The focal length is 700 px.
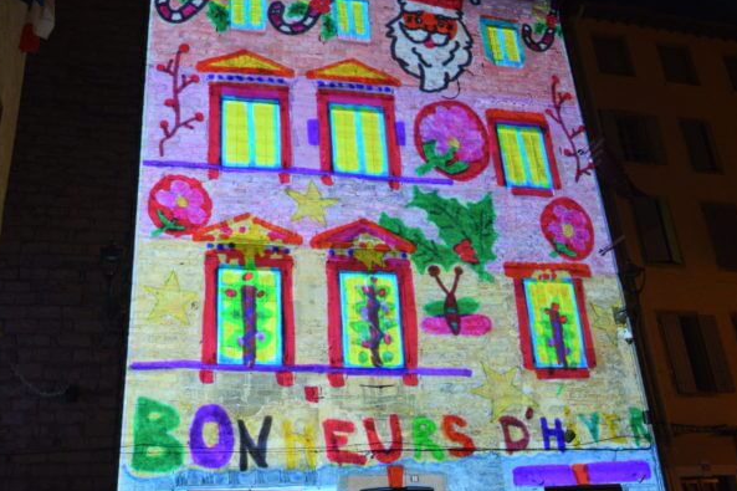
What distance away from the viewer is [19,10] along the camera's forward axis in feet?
29.6

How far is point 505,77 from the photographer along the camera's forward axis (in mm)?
16814

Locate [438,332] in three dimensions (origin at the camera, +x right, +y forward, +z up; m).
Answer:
(1.33, 13.61, -1.69)

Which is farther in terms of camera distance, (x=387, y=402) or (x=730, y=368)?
(x=730, y=368)

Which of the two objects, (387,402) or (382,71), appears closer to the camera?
(387,402)

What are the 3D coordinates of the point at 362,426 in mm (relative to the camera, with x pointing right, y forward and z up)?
(-128, 12480, -3273)

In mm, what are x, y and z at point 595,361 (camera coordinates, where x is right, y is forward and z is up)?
(4578, 14446, -2356)

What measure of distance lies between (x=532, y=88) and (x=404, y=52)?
3.22 meters

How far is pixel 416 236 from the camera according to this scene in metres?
14.3

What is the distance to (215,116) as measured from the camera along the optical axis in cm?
1411

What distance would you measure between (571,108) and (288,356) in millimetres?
9252

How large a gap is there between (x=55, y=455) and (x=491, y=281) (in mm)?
8766

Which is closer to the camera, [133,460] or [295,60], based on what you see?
[133,460]

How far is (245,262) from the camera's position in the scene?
42.7 feet

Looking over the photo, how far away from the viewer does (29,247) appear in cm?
1202

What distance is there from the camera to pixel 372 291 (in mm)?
13540

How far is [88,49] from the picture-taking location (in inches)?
554

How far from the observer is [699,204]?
17442 mm

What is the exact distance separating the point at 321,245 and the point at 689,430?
27.6 ft

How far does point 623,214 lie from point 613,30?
5614mm

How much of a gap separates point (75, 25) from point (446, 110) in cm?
810
